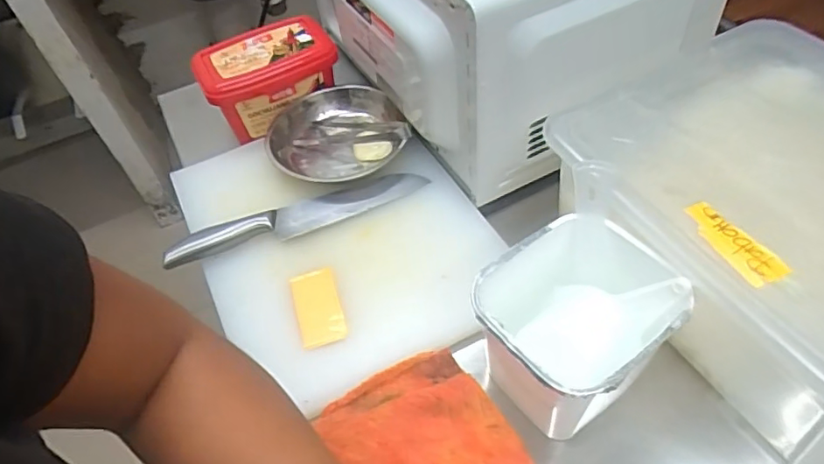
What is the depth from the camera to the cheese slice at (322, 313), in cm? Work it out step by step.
Opposite edges: (309, 272), (327, 345)
Physical size across the view ≈ 7.0 cm
Size in pixels = sqrt((327 - 309)^2 + (345 - 272)^2) = 75 px
Focal length ≈ 570 px
Distance from the camera = focal length * physical size / size in pixels = 570 * 7.0 / 75 = 53.2 cm
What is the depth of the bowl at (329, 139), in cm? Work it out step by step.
Opposite edges: (265, 135), (411, 135)
Physical size across the view ≈ 17.0 cm
Size in pixels = 411 - 265 = 146 px
Distance from the camera = focal length * physical size / size in pixels = 570 * 17.0 / 146 = 66.4 cm
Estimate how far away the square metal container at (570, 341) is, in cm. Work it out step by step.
Opposite edges: (648, 246), (504, 392)
Physical size across the view ≈ 15.9 cm
Size in pixels = sqrt((648 - 504)^2 + (392 - 246)^2) = 205 px
Distance from the camera = focal length * physical size / size in pixels = 570 * 15.9 / 205 = 44.2 cm
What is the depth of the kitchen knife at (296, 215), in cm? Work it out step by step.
Opposite edges: (163, 258), (429, 179)
Physical size across the view ≈ 28.8 cm
Size in pixels = sqrt((429 - 163)^2 + (258 - 179)^2) = 277 px
Distance from the camera = focal length * physical size / size in pixels = 570 * 28.8 / 277 = 59.3 cm
